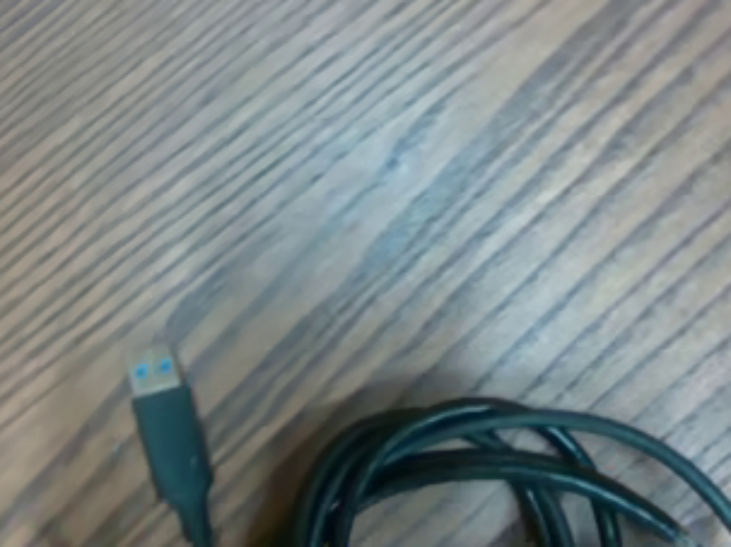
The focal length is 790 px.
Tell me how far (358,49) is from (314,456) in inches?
4.09

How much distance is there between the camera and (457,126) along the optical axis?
20.1 cm

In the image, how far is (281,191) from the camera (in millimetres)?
201

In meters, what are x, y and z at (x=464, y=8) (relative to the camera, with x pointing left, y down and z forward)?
(-0.024, -0.066, 0.204)

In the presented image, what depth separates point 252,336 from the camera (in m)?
0.198

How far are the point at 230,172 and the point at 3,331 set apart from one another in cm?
7.3

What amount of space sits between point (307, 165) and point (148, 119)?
0.043 m

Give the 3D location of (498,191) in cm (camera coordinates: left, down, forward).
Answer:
(-3.3, -2.0, 20.0)

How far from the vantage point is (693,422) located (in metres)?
0.195

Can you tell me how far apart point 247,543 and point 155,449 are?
35 mm

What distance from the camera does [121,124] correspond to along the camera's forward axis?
0.664 feet

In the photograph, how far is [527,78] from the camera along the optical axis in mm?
202

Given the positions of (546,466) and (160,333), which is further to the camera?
(160,333)

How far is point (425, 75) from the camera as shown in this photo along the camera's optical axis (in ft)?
0.664

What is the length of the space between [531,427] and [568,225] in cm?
5.1

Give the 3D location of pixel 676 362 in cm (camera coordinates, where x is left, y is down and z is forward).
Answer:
(-7.6, 2.2, 19.6)

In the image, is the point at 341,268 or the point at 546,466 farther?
the point at 341,268

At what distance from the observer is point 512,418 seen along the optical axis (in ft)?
0.599

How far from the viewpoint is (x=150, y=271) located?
0.654ft

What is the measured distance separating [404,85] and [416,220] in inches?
1.35
